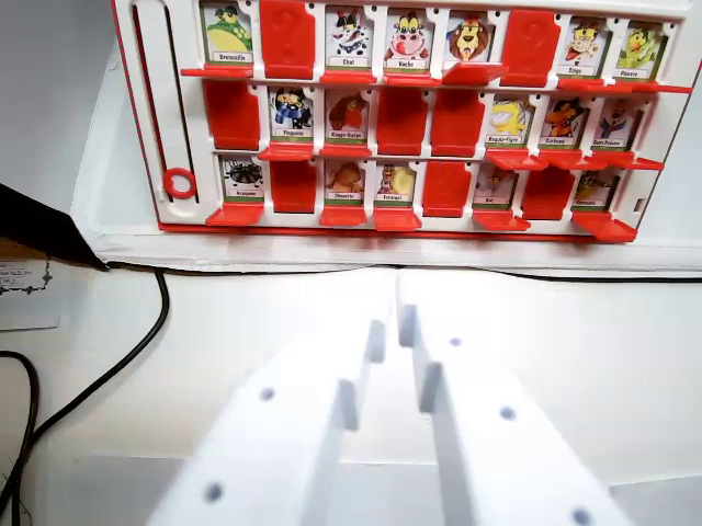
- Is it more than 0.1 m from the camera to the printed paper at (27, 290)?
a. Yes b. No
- a.
